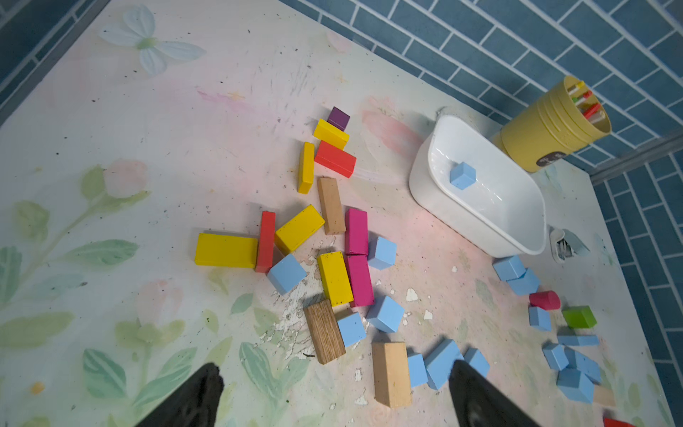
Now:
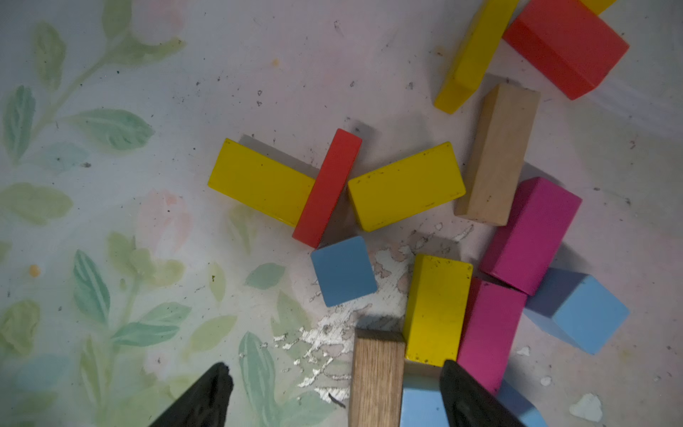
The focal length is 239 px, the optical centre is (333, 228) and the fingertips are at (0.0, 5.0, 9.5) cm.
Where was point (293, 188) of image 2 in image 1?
[245, 247]
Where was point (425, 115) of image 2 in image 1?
[296, 197]
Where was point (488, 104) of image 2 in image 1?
[319, 186]
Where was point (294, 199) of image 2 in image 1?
[247, 253]
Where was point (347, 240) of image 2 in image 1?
[285, 257]
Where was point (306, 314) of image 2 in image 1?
[274, 314]
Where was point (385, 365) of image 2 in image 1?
[324, 314]
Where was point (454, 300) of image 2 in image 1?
[340, 269]
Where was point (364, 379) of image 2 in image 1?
[317, 326]
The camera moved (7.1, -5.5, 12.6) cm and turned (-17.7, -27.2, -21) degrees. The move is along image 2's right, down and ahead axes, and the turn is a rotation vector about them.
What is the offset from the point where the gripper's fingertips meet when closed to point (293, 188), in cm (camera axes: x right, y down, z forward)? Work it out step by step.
Match in image 1: (245, 247)
Lens distortion: small
Without the rotation = (245, 247) rotated by (17.7, 27.2, 21) degrees = (373, 162)
Shift in x = 373 - 293 = 80 px
Pixels from centre = 373 - 333 = 40 px
Depth = (focal length × move right - pixels from centre × move ahead) / shift = (239 × 7.1 - 40 × 12.6) / 80 = (1696.9 - 504) / 80 = 1192.9 / 80 = 14.9 cm
Right of the camera ≈ -2.5 cm
Down from the camera ≈ -2.3 cm
From the fingertips = (right, down, depth) - fingertips = (-2.5, -2.3, 14.9) - (0.0, 5.0, 9.5) = (-2.5, -7.3, 5.4) cm
Between the fingers? no
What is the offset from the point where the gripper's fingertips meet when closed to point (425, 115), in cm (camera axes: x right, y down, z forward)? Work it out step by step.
Match in image 1: (296, 197)
Lens distortion: small
Without the rotation = (296, 197) rotated by (17.7, 27.2, 21) degrees = (445, 122)
Shift in x = 445 - 425 = 20 px
Pixels from centre = 445 - 333 = 112 px
Depth = (focal length × move right - pixels from centre × move ahead) / shift = (239 × 7.1 - 112 × 12.6) / 20 = (1696.9 - 1411.2) / 20 = 285.7 / 20 = 14.3 cm
Right of the camera ≈ 5.5 cm
Down from the camera ≈ -6.3 cm
From the fingertips = (right, down, depth) - fingertips = (5.5, -6.3, 14.3) - (0.0, 5.0, 9.5) = (5.5, -11.3, 4.8) cm
Between the fingers? no
